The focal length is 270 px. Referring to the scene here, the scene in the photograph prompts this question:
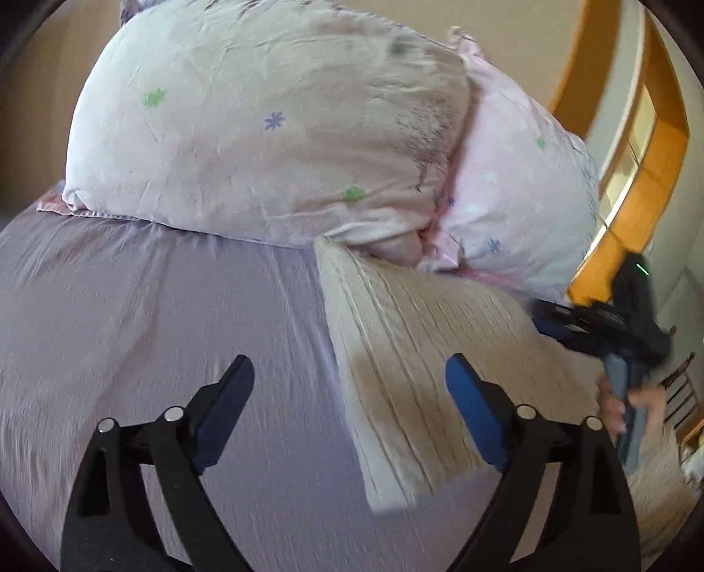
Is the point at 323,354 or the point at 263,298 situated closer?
the point at 323,354

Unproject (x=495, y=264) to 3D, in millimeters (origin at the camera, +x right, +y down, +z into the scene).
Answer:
(241, -39, 403)

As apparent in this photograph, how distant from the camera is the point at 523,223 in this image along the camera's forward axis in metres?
0.36

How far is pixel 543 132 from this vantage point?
0.31 metres

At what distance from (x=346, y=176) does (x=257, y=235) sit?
0.375 feet

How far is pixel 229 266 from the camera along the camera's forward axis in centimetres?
25.3

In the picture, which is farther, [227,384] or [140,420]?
[140,420]

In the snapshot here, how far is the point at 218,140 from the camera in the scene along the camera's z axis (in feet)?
0.68

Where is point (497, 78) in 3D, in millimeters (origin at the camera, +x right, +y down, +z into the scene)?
(249, -354, 301)

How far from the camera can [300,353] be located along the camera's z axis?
203mm

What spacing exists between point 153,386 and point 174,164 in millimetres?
201

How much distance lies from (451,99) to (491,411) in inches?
14.51

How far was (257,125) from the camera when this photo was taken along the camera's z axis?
0.22m

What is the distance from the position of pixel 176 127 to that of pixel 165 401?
0.24 meters

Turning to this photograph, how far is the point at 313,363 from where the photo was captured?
0.652 ft

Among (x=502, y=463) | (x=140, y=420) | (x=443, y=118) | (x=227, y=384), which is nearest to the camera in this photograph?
(x=502, y=463)

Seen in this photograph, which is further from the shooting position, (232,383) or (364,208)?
(364,208)

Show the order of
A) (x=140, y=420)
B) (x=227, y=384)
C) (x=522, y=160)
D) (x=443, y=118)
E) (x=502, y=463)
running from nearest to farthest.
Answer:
(x=502, y=463)
(x=227, y=384)
(x=140, y=420)
(x=443, y=118)
(x=522, y=160)

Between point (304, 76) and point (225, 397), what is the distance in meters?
0.28

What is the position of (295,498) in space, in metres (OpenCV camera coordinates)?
(-0.031, 0.120, 0.118)

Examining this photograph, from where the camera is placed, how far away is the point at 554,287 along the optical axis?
464mm

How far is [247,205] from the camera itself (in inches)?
9.85

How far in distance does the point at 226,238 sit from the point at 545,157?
1.597 feet
